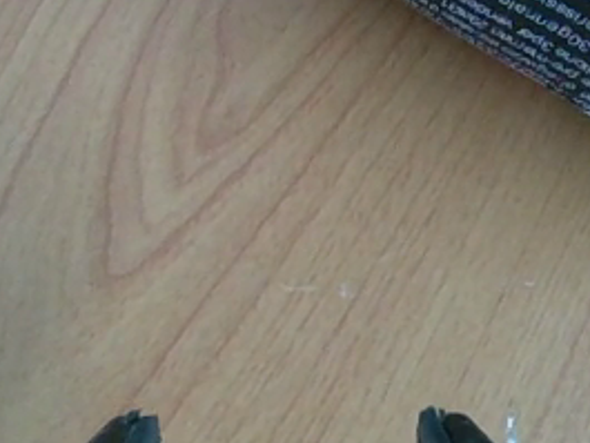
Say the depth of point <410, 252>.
18.9 cm.
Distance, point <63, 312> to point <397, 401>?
7.0 cm.
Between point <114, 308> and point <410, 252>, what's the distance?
6.3 cm.
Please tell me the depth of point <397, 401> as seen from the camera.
18.0 cm.
